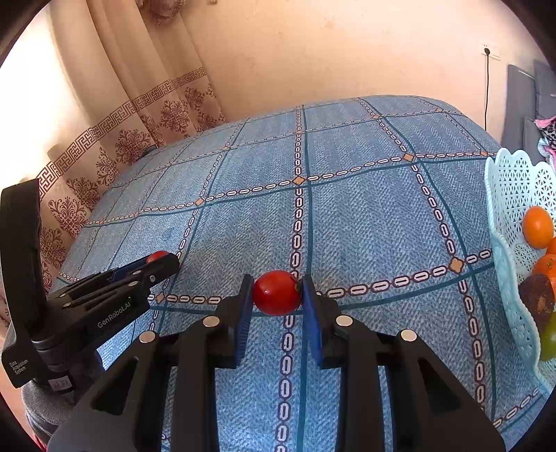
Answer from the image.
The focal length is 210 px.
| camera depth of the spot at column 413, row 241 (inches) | 5.5 |
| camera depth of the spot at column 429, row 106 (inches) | 10.2 |
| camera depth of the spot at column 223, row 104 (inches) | 37.8 |
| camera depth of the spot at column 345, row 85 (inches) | 31.4 |
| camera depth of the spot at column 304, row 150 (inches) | 10.2 |
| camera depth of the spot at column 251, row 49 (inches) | 28.7 |
